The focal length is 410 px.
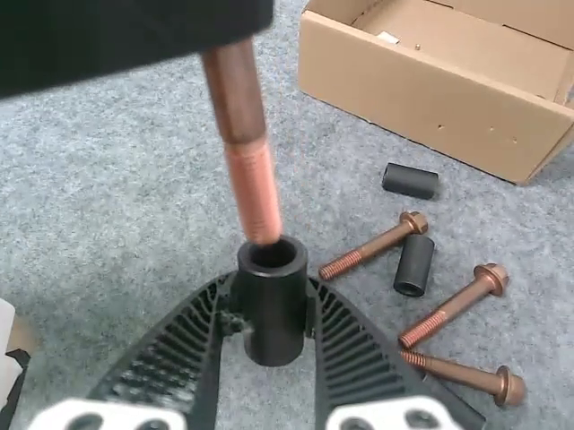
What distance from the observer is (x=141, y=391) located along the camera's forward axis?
8.0 cm

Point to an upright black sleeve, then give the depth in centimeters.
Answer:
(271, 327), 11.6 centimeters

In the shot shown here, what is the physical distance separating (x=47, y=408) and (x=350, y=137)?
25.0 centimetres

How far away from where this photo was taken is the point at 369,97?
11.36 inches

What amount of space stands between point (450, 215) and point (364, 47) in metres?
0.12

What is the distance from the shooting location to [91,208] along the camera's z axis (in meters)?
0.27

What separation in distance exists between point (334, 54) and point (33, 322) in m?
0.25

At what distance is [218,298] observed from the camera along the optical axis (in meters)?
0.11

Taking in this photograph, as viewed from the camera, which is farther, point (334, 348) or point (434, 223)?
point (434, 223)

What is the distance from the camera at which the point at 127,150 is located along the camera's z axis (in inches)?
11.54

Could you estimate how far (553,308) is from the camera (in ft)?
0.78

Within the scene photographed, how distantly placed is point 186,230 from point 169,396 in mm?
186

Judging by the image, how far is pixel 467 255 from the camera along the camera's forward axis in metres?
0.26

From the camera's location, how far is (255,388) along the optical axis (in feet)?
0.70

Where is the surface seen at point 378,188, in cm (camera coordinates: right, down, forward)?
(6.6, -1.4, 28.1)

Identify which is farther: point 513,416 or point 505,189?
point 505,189

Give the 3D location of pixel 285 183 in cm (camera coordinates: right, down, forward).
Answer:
(0.2, -1.8, 28.2)

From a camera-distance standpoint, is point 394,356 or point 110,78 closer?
point 394,356
